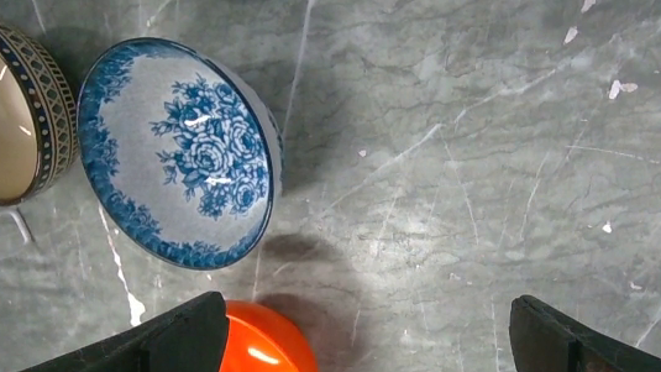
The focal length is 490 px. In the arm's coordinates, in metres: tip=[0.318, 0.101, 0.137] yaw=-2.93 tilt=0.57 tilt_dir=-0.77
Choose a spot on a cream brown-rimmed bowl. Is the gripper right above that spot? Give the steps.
Cream brown-rimmed bowl: at (40, 155)
Going straight down, the gripper lands at: (461, 183)
Error right in the picture ≈ -0.225 m
Error up in the picture ≈ 0.011 m
Picture right, in the arm's axes = (cos(yaw), sin(yaw)) = (cos(-2.93), sin(-2.93)) = (-0.978, -0.210)
Picture up, in the arm's axes = (-sin(yaw), cos(yaw)) = (0.210, -0.978)
Move = error right · picture right + error up · picture up = -0.225 · (-0.978, -0.210) + 0.011 · (0.210, -0.978) = (0.222, 0.036) m
Goal = tip + move = (0.318, 0.101) + (0.222, 0.036) = (0.540, 0.137) m
Distance to move = √(0.222² + 0.036²) = 0.225 m
Lined up (within 0.02 m)? 0.225 ≥ 0.02, so no
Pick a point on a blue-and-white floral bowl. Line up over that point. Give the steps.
Blue-and-white floral bowl: at (183, 147)
Going straight down, the gripper lands at: (461, 183)
Error right in the picture ≈ -0.167 m
Error up in the picture ≈ 0.010 m
Picture right, in the arm's axes = (cos(yaw), sin(yaw)) = (cos(-2.93), sin(-2.93)) = (-0.978, -0.210)
Picture up, in the arm's axes = (-sin(yaw), cos(yaw)) = (0.210, -0.978)
Move = error right · picture right + error up · picture up = -0.167 · (-0.978, -0.210) + 0.010 · (0.210, -0.978) = (0.165, 0.025) m
Goal = tip + move = (0.318, 0.101) + (0.165, 0.025) = (0.483, 0.126) m
Distance to move = √(0.165² + 0.025²) = 0.167 m
Lined up before the move (within 0.02 m)? 0.167 ≥ 0.02, so no
